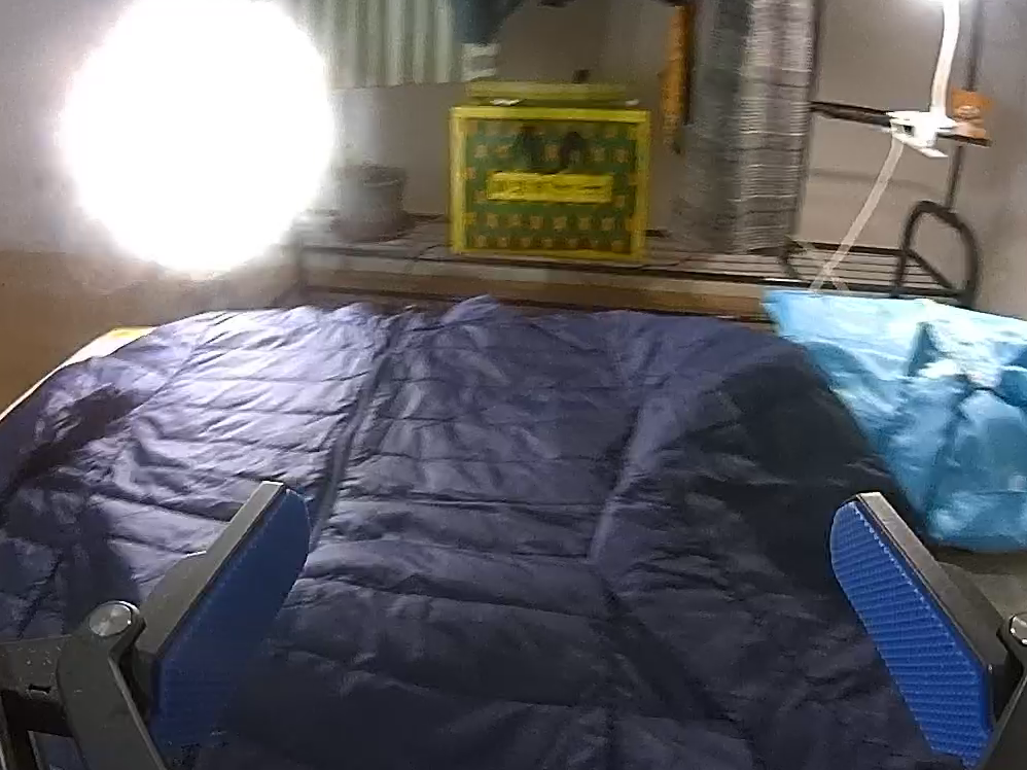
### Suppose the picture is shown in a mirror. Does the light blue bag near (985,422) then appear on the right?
no

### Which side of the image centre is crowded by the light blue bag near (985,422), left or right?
right

